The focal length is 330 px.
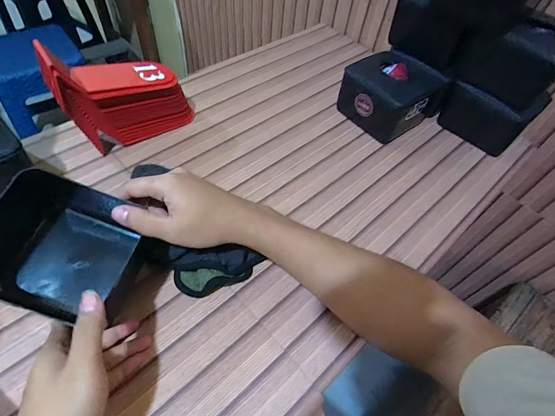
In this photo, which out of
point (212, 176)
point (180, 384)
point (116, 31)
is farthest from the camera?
point (116, 31)

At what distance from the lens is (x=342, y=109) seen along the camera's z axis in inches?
23.55

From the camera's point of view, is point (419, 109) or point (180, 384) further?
point (419, 109)

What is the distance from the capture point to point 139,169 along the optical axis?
1.514 feet

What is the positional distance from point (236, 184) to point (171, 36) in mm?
1197

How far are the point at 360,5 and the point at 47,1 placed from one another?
5.961 ft

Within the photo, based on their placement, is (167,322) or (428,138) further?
(428,138)

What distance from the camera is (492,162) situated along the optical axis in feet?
1.849

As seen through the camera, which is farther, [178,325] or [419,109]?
[419,109]

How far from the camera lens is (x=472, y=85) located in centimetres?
53.7

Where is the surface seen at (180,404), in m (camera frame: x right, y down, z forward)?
(-0.094, 0.190, 0.322)

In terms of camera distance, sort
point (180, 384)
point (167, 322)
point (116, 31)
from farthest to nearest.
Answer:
1. point (116, 31)
2. point (167, 322)
3. point (180, 384)

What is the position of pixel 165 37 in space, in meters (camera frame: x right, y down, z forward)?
(-0.484, -0.733, 1.433)

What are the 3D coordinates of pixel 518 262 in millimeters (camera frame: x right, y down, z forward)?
(568, 128, 784)

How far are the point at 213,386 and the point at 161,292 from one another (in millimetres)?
119

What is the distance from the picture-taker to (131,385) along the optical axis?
0.329 meters

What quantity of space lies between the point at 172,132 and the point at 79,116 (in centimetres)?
14.0

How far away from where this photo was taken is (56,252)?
369 mm

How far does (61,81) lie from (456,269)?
0.992 m

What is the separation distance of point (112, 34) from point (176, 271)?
1953mm

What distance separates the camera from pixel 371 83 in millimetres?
527

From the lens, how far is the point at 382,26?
2.315ft

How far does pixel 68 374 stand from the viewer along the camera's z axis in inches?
9.29
